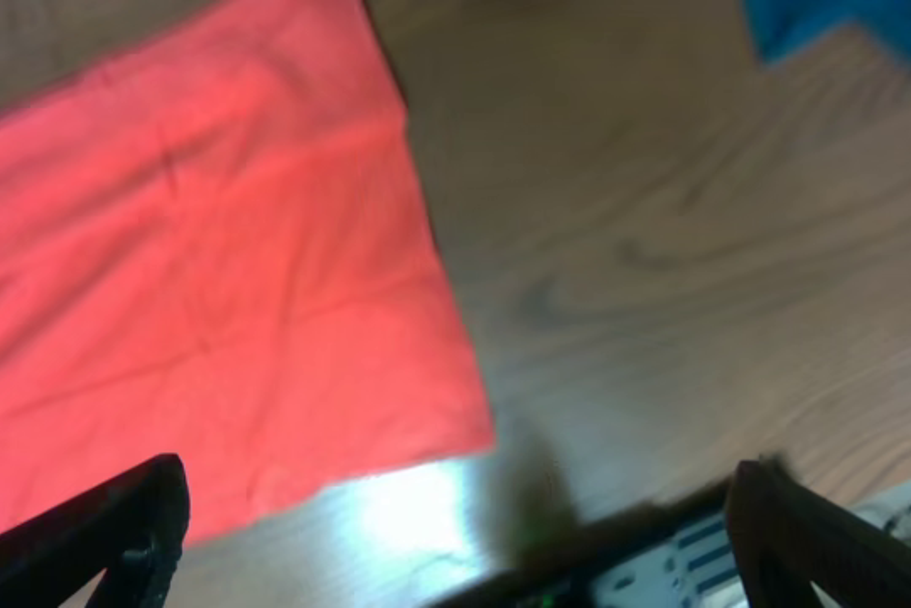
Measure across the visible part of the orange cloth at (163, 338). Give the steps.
Physical span ≈ 31.2 cm
Endpoints: (89, 71), (218, 533)
Apparent span = sqrt((218 - 89)^2 + (533 - 71)^2) = 480 px
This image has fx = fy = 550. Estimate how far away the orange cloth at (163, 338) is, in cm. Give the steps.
Depth = focal length * physical span / apparent span = 550 * 31.2 / 480 = 35.8 cm
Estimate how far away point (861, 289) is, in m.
0.392
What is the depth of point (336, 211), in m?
0.355
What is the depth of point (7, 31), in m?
0.325
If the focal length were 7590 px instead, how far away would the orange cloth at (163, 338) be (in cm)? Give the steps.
Depth = focal length * physical span / apparent span = 7590 * 31.2 / 480 = 493.4 cm
